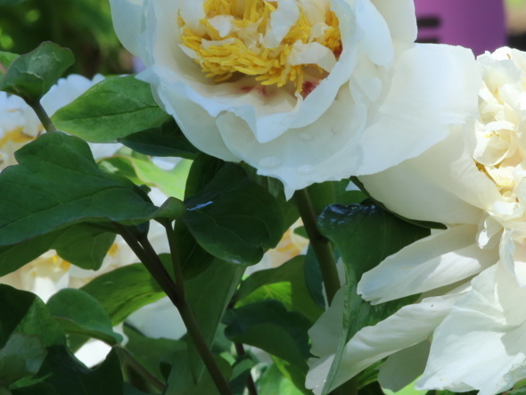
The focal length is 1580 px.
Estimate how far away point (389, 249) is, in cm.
53.6
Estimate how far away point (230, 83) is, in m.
0.52
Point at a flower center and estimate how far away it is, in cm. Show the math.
Pixel: (261, 41)
Opposite edges: (180, 26), (338, 56)
Apparent size = sqrt((338 - 180)^2 + (56 - 26)^2) = 161 px
Actual size: about 5.2 cm
Depth = focal length * actual size / apparent size = 1580 * 5.2 / 161 = 51.0 cm
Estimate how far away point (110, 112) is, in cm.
54.7
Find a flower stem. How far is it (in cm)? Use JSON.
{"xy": [331, 289], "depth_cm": 57.4}
